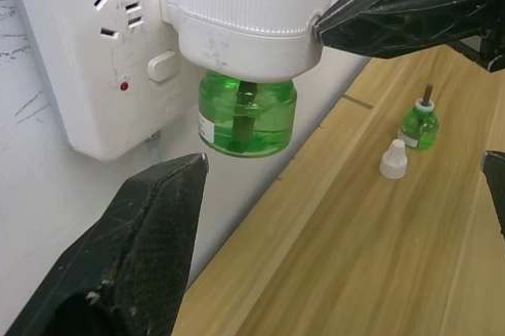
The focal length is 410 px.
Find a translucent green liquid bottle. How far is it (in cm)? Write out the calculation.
Location: (246, 117)
Opposite edges: (198, 110), (293, 122)
Size in pixels = sqrt((293 - 198)^2 + (122 - 110)^2) = 96 px
Real size: about 4.2 cm
Distance from the camera = focal length * real size / size in pixels = 410 * 4.2 / 96 = 17.9 cm
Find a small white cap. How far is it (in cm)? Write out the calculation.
Location: (393, 160)
Opposite edges: (383, 156), (407, 162)
Size in pixels = sqrt((407 - 383)^2 + (162 - 156)^2) = 25 px
Real size: about 2.6 cm
Distance from the camera = focal length * real size / size in pixels = 410 * 2.6 / 25 = 42.6 cm
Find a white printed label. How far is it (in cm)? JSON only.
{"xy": [207, 127], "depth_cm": 17.7}
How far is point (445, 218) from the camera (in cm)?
38.8
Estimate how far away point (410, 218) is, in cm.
38.8
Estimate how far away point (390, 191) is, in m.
0.416
